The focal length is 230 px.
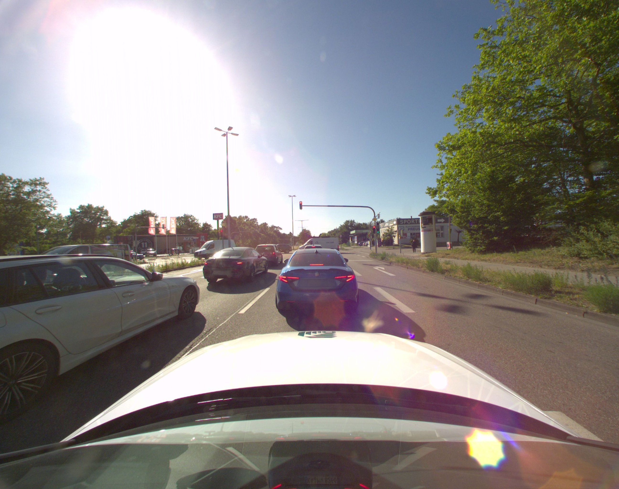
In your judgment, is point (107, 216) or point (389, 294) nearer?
point (389, 294)

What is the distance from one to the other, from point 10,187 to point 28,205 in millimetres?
2126

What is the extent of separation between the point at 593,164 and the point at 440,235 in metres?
46.9

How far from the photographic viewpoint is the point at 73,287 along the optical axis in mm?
3853

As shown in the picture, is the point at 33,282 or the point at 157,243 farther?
the point at 157,243

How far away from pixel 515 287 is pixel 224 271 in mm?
9354

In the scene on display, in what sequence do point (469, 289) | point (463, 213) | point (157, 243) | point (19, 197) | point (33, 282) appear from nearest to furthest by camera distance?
point (33, 282) → point (469, 289) → point (463, 213) → point (19, 197) → point (157, 243)

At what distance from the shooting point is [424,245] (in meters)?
22.5

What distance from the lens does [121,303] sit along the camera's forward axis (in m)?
3.23

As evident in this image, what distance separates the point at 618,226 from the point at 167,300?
14.6 metres

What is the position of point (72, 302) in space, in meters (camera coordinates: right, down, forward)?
(-2.75, 0.67, 2.64)

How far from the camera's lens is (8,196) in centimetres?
2127

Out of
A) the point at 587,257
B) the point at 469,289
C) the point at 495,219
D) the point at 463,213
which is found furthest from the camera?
the point at 463,213

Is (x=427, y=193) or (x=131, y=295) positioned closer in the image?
(x=131, y=295)

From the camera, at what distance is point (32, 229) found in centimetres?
2076

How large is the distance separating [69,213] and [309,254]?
10420 cm

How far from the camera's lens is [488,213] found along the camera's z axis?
1462cm

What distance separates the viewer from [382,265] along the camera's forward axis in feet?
52.9

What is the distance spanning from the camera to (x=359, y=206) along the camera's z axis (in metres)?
24.8

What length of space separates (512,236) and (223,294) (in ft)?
55.0

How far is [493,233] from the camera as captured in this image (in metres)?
14.3

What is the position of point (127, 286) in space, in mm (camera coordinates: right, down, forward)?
(-2761, 628, 3424)

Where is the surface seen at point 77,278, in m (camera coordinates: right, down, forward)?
(-4.14, 0.62, 4.05)
